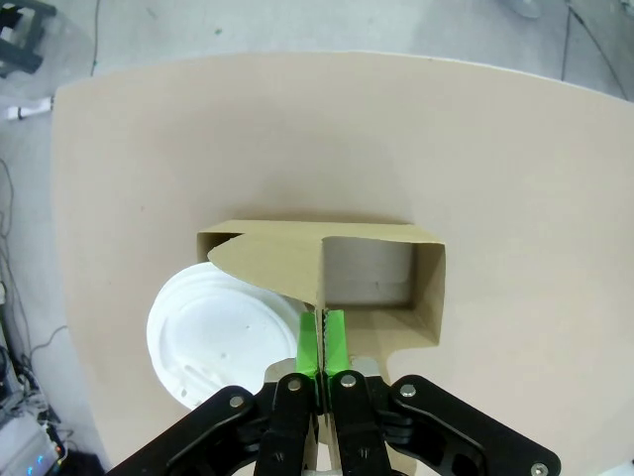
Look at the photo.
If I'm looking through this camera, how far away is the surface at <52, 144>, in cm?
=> 32.9 cm
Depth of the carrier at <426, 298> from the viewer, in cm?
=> 31.3 cm
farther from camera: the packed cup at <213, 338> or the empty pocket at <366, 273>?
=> The empty pocket
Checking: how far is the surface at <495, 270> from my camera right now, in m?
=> 0.338 m
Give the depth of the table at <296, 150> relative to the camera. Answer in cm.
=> 32.5 cm
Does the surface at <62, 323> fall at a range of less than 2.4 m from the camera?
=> Yes
